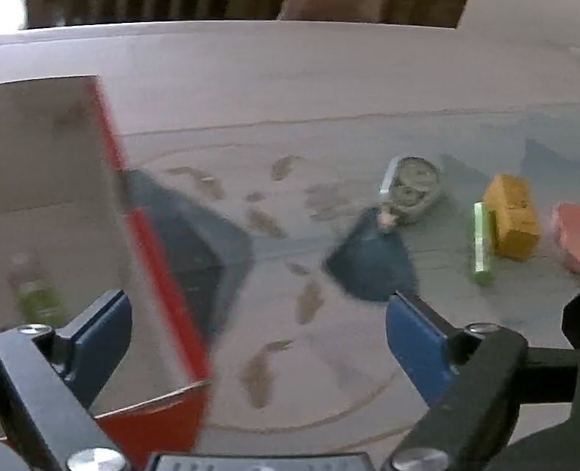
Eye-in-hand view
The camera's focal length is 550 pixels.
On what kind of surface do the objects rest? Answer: A pale surface with a brownish leaf-like pattern
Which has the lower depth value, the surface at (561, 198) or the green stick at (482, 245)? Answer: The green stick at (482, 245)
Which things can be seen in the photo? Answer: An open box with red edges and a greenish item inside, a rounded grey object, a green stick, a yellow block, a pink object at the right edge and parts of a gripper are visible.
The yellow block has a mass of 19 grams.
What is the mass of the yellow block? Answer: The yellow block has a mass of 19 grams.
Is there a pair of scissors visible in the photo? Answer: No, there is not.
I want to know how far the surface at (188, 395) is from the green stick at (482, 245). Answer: Approx. 0.300m
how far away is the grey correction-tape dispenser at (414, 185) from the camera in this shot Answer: Approx. 0.457m
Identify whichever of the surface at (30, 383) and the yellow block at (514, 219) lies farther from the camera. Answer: The yellow block at (514, 219)
